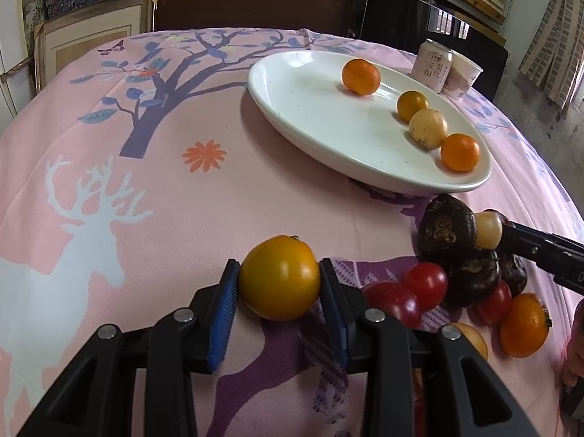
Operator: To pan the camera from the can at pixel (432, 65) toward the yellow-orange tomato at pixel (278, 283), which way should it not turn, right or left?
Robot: right
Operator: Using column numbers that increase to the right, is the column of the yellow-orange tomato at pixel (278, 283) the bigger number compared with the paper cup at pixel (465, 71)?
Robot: no
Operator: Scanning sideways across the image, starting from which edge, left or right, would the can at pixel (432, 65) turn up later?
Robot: left
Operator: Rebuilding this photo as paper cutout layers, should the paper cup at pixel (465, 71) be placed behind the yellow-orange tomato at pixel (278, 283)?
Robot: yes
